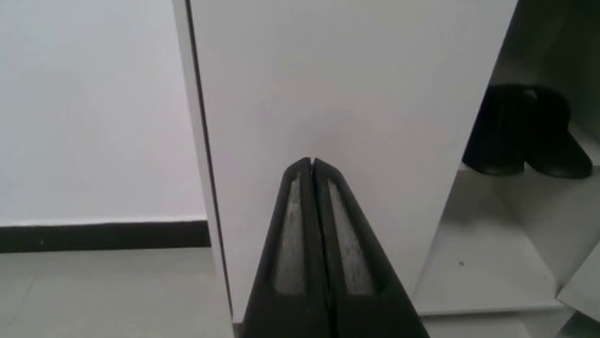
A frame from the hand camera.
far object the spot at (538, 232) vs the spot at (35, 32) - The spot at (538, 232).
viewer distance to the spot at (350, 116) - 0.308 meters.
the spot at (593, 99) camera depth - 0.477 meters.
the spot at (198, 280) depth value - 0.647 meters.
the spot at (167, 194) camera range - 0.638 meters.
